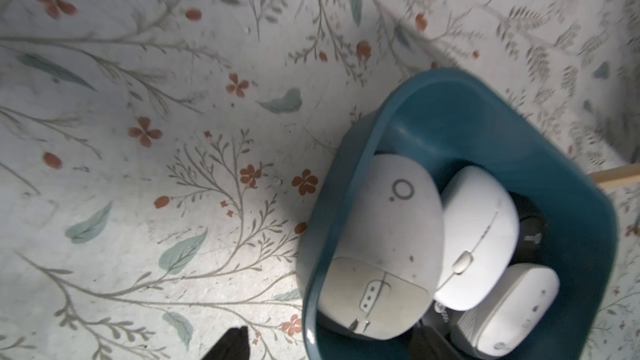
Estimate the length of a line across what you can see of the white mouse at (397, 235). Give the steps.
Real span ≈ 9.4 cm
Endpoints: (361, 335), (423, 168)
Span in the image = √((423 - 361)² + (335 - 168)²) = 178 px
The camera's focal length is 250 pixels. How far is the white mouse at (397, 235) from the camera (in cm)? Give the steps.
Depth = focal length · real span / span in the image = 250 · 9.4 / 178 = 13.2 cm
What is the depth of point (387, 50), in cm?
18.0
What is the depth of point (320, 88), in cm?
16.7
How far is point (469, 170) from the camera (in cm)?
18.9
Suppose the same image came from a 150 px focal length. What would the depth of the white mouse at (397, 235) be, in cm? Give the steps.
Depth = focal length · real span / span in the image = 150 · 9.4 / 178 = 7.9 cm
